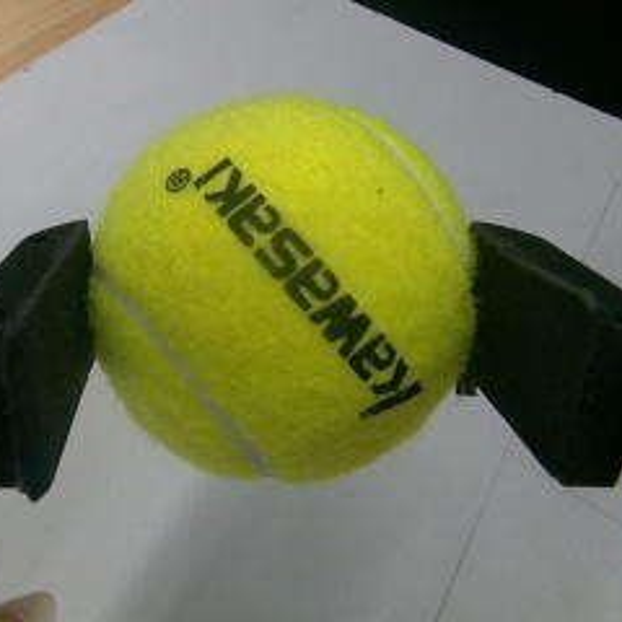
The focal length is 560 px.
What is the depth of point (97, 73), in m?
0.314
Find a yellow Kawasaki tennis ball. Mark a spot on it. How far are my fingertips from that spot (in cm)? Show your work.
Where the fingertips would meet: at (265, 286), depth ≈ 10.8 cm
Yellow Kawasaki tennis ball: at (281, 301), depth ≈ 8.9 cm
Ahead = object depth - fingertip depth = 8.9 - 10.8 = -1.9 cm
Right of the fingertips ≈ 0.2 cm
Down from the fingertips ≈ 0.3 cm
Straight-line distance = √(ahead² + right² + down²) = √((-1.9)² + 0.2² + 0.3²) = 1.9 cm
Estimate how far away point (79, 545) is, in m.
0.177
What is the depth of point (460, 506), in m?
0.198
